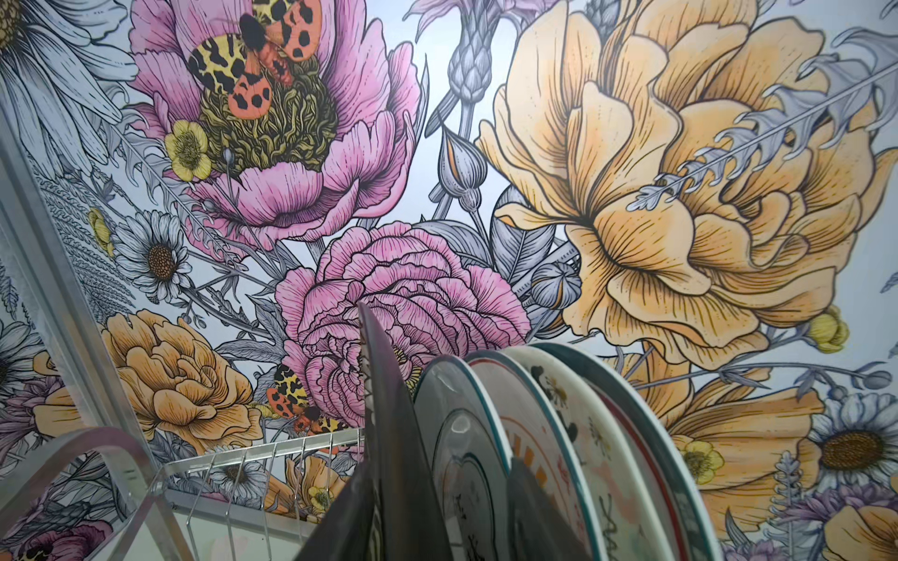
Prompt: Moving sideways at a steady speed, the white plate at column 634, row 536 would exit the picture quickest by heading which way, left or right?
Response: Right.

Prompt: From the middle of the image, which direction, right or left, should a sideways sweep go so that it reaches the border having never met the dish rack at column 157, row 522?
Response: Right.

